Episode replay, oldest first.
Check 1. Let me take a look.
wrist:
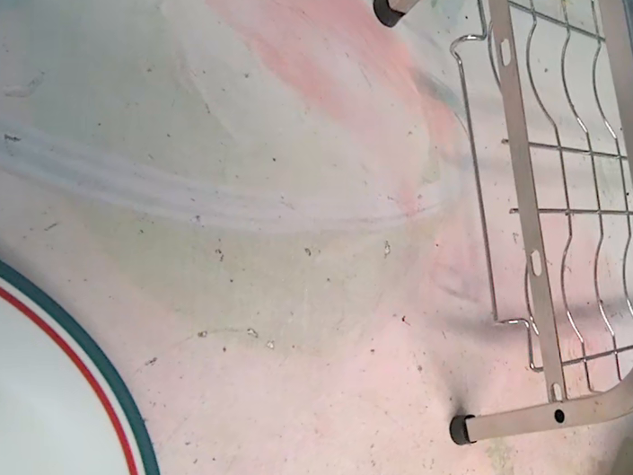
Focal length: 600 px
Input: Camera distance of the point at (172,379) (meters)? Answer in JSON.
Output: {"result_m": 0.261}
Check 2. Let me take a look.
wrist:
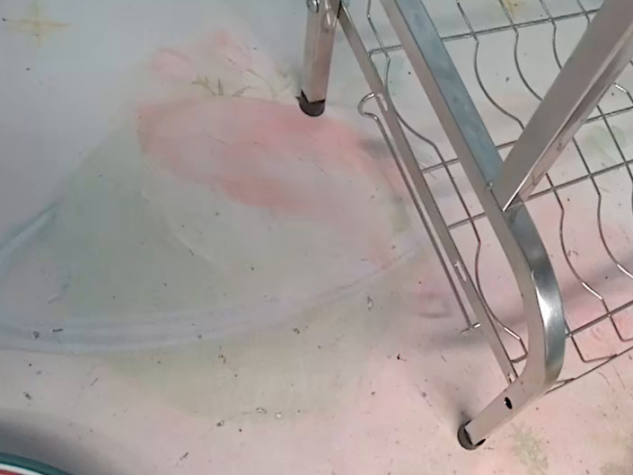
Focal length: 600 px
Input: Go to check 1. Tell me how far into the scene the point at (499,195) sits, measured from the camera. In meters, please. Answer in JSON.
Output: {"result_m": 0.383}
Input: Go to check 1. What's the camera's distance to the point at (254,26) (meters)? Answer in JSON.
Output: {"result_m": 0.321}
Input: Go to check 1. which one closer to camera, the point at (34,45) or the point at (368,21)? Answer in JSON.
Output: {"result": "point at (34,45)"}
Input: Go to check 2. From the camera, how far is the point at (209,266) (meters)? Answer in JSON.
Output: {"result_m": 0.372}
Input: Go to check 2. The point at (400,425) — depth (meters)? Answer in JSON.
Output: {"result_m": 0.343}
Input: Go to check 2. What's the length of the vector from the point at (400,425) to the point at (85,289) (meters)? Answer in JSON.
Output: {"result_m": 0.175}
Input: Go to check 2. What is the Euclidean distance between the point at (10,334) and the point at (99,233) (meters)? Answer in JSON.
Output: {"result_m": 0.063}
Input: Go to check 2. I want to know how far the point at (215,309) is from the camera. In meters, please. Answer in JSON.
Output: {"result_m": 0.361}
